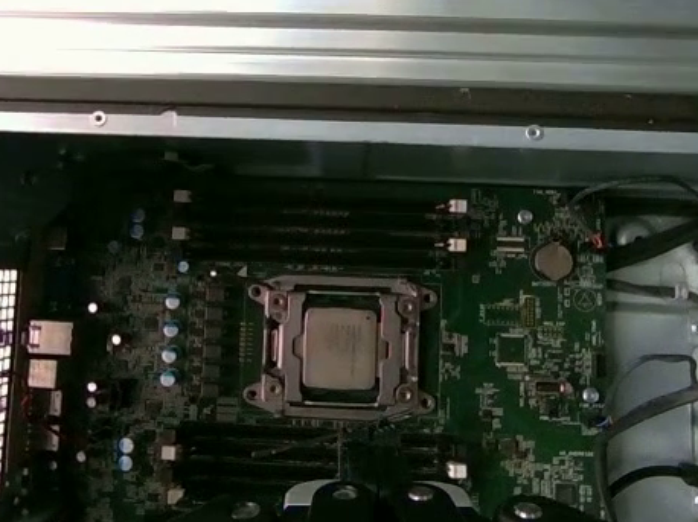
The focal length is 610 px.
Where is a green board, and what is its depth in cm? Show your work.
Location: (509, 337)
Endpoints: (84, 368), (603, 329)
Size in pixels = √((603 − 84)² + (368 − 329)²) = 520 px
True size ≈ 28.3 cm
Depth = focal length × true size / size in pixels = 610 × 28.3 / 520 = 33.2 cm
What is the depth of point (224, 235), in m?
0.34
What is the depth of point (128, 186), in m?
0.34
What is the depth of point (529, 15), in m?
0.37
